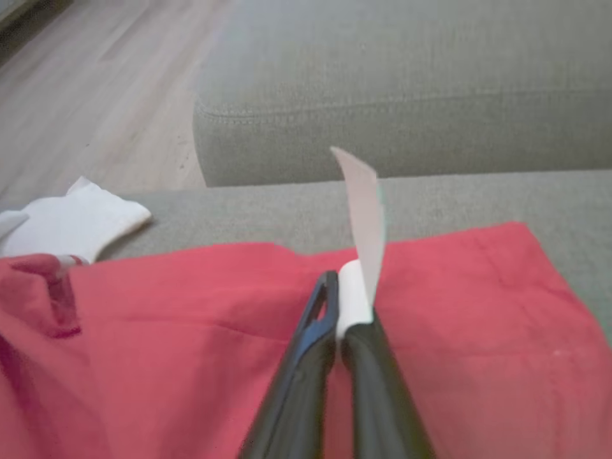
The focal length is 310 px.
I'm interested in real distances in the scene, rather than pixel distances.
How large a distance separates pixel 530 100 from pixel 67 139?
134.7 centimetres

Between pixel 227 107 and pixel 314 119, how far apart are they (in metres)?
0.090

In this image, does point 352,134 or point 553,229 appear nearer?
point 553,229

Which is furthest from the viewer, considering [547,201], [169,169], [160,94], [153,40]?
[153,40]

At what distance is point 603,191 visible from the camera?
12.9cm

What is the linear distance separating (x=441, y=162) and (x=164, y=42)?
149.7 cm

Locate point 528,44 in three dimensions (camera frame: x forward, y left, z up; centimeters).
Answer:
(22.6, -16.7, 14.0)

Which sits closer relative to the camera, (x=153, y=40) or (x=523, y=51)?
(x=523, y=51)

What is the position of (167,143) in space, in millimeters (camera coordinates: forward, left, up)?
(945, 387, 240)

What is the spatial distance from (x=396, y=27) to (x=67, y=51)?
202.1cm

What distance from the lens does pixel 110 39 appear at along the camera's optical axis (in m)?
1.591

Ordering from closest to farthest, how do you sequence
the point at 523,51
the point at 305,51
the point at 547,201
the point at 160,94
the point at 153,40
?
the point at 547,201 → the point at 523,51 → the point at 305,51 → the point at 160,94 → the point at 153,40

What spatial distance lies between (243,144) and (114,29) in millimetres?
1835

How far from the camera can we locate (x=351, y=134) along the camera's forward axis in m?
0.277

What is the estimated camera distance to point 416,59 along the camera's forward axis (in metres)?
0.254

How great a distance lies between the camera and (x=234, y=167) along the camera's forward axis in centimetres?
33.2

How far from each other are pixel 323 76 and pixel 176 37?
4.515 ft

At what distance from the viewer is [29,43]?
1.850 meters

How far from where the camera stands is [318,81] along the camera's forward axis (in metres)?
0.282

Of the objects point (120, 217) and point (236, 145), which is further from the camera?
point (236, 145)

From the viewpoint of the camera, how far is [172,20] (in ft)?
4.923

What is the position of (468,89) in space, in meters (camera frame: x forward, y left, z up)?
(0.238, -0.125, 0.108)

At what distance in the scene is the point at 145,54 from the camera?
1.364m
